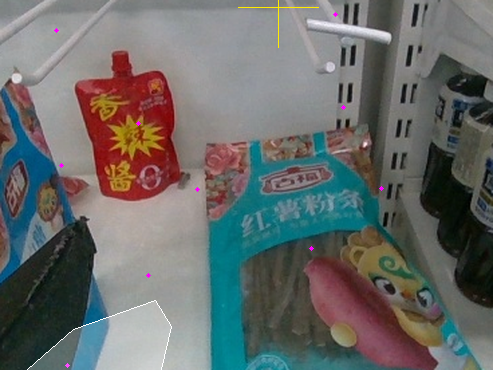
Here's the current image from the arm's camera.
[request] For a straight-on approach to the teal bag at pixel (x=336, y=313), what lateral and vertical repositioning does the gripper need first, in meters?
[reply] 0.052 m right, 0.267 m down
